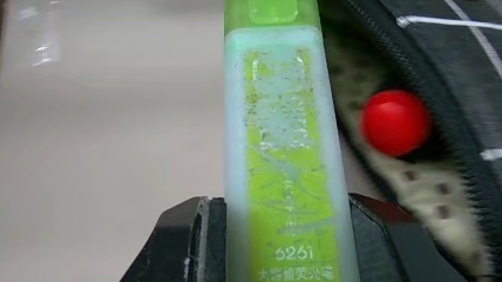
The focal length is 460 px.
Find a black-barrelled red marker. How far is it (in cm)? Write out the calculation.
Pixel: (395, 123)
Endpoints: (375, 93), (413, 150)
Apparent size = √((413 − 375)² + (150 − 93)²) = 69 px
True size ≈ 2.3 cm
Depth = focal length × true size ÷ apparent size = 460 × 2.3 ÷ 69 = 15.3 cm
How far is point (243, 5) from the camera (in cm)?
12.1
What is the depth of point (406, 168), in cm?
16.1
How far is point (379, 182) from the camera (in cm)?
16.9
